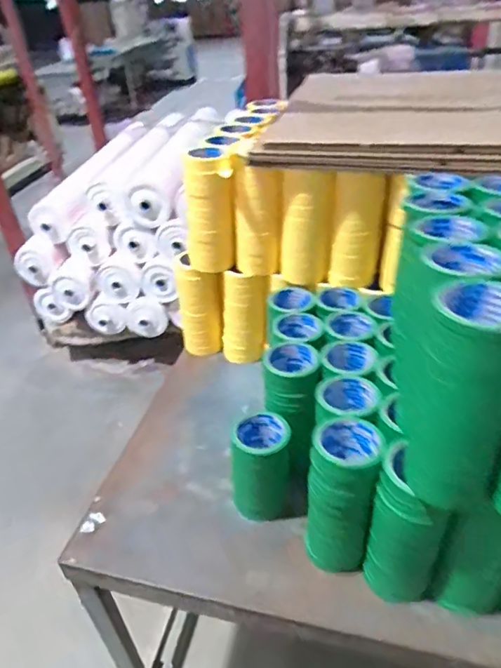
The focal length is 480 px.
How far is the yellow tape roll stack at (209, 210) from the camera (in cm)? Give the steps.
Opposite edges: (207, 146), (212, 273)
Actual size: about 26.9 cm
Size in the image = sqrt((212 - 207)^2 + (273 - 146)^2) = 127 px
Depth = focal length * actual size / size in the image = 480 * 26.9 / 127 = 101.7 cm
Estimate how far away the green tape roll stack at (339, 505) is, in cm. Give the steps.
Opposite edges: (353, 418), (326, 572)
Actual size: about 23.0 cm
Size in the image = sqrt((353 - 326)^2 + (572 - 418)^2) = 156 px
Depth = focal length * actual size / size in the image = 480 * 23.0 / 156 = 70.8 cm
